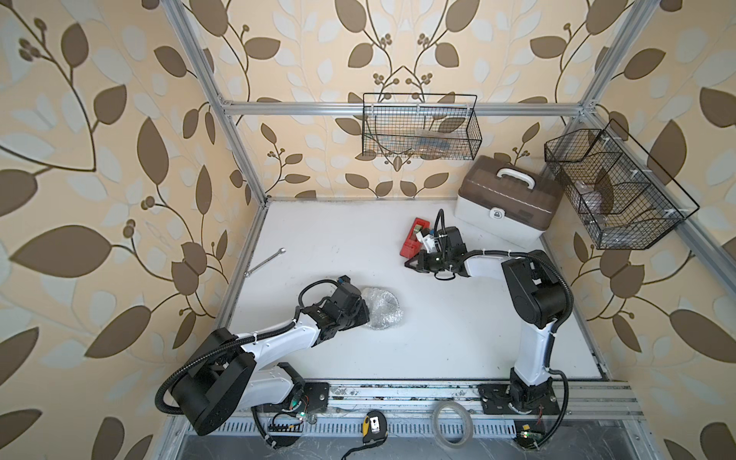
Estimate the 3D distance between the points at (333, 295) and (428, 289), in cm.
35.4
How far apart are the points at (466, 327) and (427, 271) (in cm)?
21.1
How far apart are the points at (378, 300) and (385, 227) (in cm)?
31.8
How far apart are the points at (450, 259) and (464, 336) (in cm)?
26.1
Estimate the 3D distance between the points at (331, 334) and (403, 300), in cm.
34.4
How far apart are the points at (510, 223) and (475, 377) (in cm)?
50.9
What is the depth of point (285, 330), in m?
0.532
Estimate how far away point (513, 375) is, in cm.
67.3
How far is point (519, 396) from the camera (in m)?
0.655
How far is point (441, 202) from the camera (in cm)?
122.0
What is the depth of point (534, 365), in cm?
60.5
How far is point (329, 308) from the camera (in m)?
0.684
